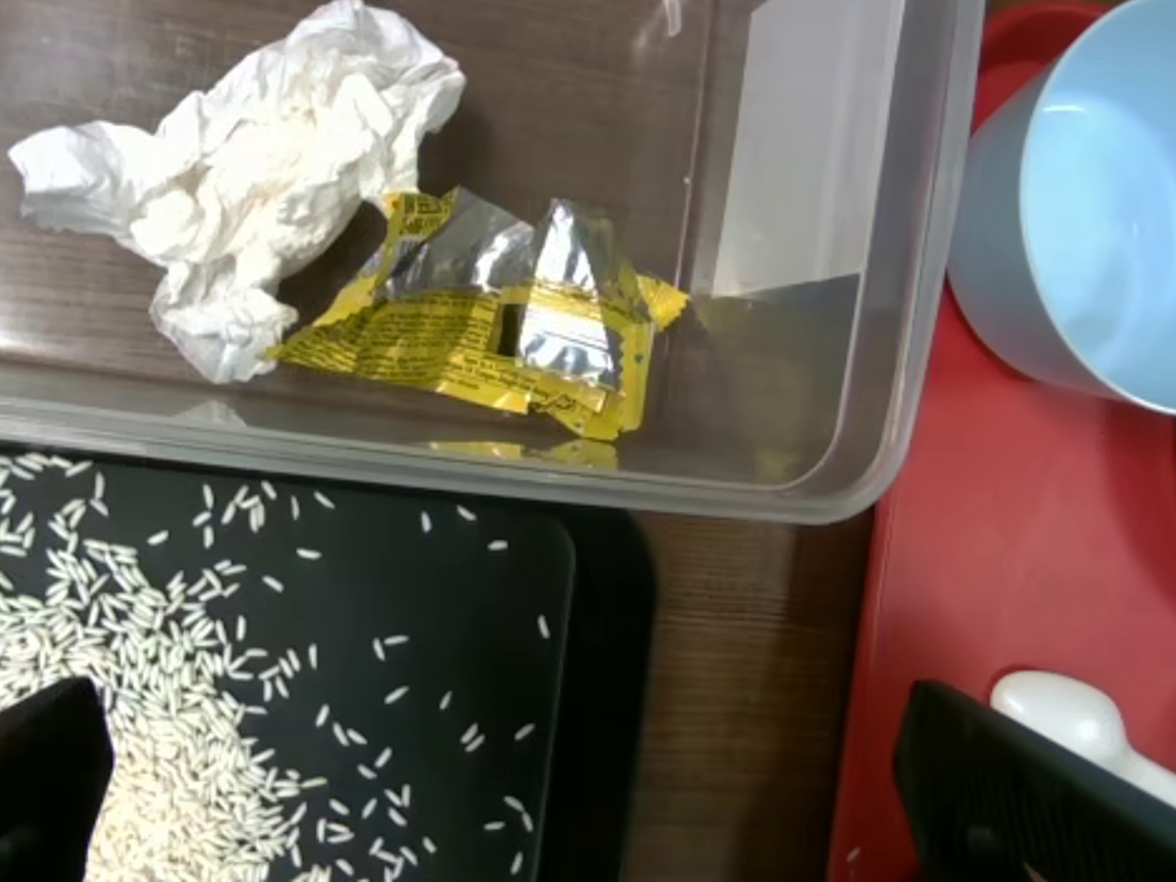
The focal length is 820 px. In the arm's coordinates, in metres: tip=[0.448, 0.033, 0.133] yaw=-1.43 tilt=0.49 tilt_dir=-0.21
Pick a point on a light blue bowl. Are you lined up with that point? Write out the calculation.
Light blue bowl: pixel (1129, 257)
Going straight down, the gripper lands at: (418, 552)
Offset right in the image ~ 0.242 m
Offset up in the image ~ 0.095 m
Image right, in the arm's axes = (cos(yaw), sin(yaw)) = (cos(-1.43), sin(-1.43)) = (0.140, -0.990)
Image up, in the arm's axes = (-sin(yaw), cos(yaw)) = (0.990, 0.140)
Move = offset right * image right + offset up * image up = 0.242 * (0.140, -0.990) + 0.095 * (0.990, 0.140) = (0.128, -0.226) m
Goal = tip + move = (0.448, 0.033) + (0.128, -0.226) = (0.576, -0.193) m
Distance to move = sqrt(0.128**2 + (-0.226)**2) = 0.260 m
Lined up (within 0.02 m)? 0.260 >= 0.02, so no
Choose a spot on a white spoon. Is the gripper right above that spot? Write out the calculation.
White spoon: pixel (1041, 697)
Going straight down, the gripper lands at: (418, 552)
Offset right in the image ~ 0.207 m
Offset up in the image ~ -0.053 m
Image right, in the arm's axes = (cos(yaw), sin(yaw)) = (cos(-1.43), sin(-1.43)) = (0.140, -0.990)
Image up, in the arm's axes = (-sin(yaw), cos(yaw)) = (0.990, 0.140)
Move = offset right * image right + offset up * image up = 0.207 * (0.140, -0.990) + (-0.053) * (0.990, 0.140) = (-0.023, -0.212) m
Goal = tip + move = (0.448, 0.033) + (-0.023, -0.212) = (0.425, -0.179) m
Distance to move = sqrt((-0.023)**2 + (-0.212)**2) = 0.213 m
Lined up (within 0.02 m)? 0.213 >= 0.02, so no
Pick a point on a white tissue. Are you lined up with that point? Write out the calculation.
White tissue: pixel (224, 194)
Going straight down, the gripper lands at: (418, 552)
Offset right in the image ~ -0.048 m
Offset up in the image ~ 0.090 m
Image right, in the arm's axes = (cos(yaw), sin(yaw)) = (cos(-1.43), sin(-1.43)) = (0.140, -0.990)
Image up, in the arm's axes = (-sin(yaw), cos(yaw)) = (0.990, 0.140)
Move = offset right * image right + offset up * image up = -0.048 * (0.140, -0.990) + 0.090 * (0.990, 0.140) = (0.082, 0.060) m
Goal = tip + move = (0.448, 0.033) + (0.082, 0.060) = (0.530, 0.093) m
Distance to move = sqrt(0.082**2 + 0.060**2) = 0.102 m
Lined up (within 0.02 m)? 0.102 >= 0.02, so no
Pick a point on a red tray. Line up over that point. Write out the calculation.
Red tray: pixel (1041, 569)
Going straight down, the gripper lands at: (418, 552)
Offset right in the image ~ 0.211 m
Offset up in the image ~ -0.012 m
Image right, in the arm's axes = (cos(yaw), sin(yaw)) = (cos(-1.43), sin(-1.43)) = (0.140, -0.990)
Image up, in the arm's axes = (-sin(yaw), cos(yaw)) = (0.990, 0.140)
Move = offset right * image right + offset up * image up = 0.211 * (0.140, -0.990) + (-0.012) * (0.990, 0.140) = (0.018, -0.211) m
Goal = tip + move = (0.448, 0.033) + (0.018, -0.211) = (0.466, -0.178) m
Distance to move = sqrt(0.018**2 + (-0.211)**2) = 0.212 m
Lined up before moving (within 0.02 m)? 0.212 >= 0.02, so no
